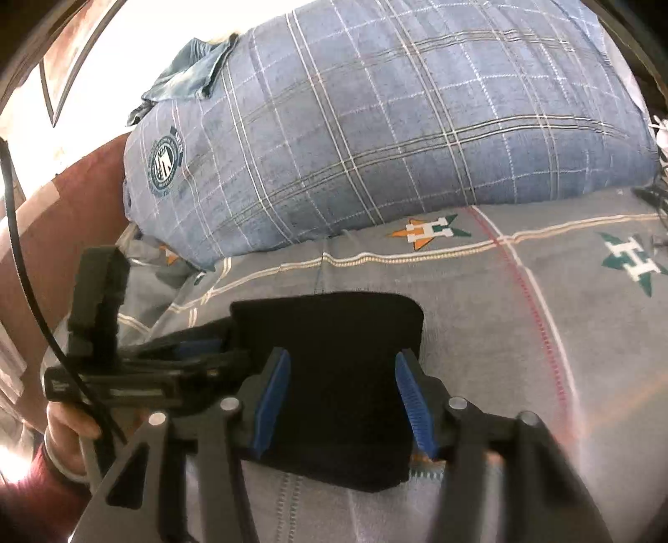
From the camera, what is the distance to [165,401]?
11.7cm

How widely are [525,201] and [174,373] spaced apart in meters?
0.463

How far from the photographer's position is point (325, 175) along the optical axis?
36.8 cm

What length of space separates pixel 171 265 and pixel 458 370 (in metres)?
0.600

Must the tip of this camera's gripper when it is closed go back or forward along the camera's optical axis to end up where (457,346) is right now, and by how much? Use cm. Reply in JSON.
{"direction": "forward", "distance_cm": 4.3}

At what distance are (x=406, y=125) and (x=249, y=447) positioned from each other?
0.386m

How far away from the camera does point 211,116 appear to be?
36.6 centimetres

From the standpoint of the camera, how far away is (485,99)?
0.245 metres

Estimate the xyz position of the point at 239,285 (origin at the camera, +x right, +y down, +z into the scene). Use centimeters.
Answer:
(-15.8, -0.3, 38.4)

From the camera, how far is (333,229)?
42.4cm

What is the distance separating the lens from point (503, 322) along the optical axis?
16.7 cm

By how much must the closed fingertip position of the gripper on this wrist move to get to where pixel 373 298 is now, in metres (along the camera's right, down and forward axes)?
(0.023, -0.028, 0.058)

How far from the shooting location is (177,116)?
0.380 metres

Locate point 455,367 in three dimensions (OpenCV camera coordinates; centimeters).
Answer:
(8.1, 5.6, 16.1)

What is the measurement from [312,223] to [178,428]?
0.390m

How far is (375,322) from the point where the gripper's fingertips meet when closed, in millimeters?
54

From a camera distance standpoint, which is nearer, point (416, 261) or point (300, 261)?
point (416, 261)

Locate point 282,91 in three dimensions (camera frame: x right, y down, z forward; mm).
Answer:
(-93, -319, 321)

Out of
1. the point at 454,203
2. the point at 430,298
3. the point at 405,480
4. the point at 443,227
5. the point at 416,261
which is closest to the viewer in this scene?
the point at 405,480

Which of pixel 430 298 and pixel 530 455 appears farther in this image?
pixel 430 298

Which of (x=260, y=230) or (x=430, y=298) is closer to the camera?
(x=430, y=298)

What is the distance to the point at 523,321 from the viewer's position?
0.159 meters

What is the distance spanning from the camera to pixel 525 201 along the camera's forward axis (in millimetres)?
306

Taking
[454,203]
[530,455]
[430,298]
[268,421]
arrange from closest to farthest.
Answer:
[530,455]
[268,421]
[430,298]
[454,203]

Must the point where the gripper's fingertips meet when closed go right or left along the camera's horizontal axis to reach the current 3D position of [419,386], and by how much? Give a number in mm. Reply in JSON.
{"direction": "right", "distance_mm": 29}

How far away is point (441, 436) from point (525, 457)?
29 mm

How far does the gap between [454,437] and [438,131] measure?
0.365 meters
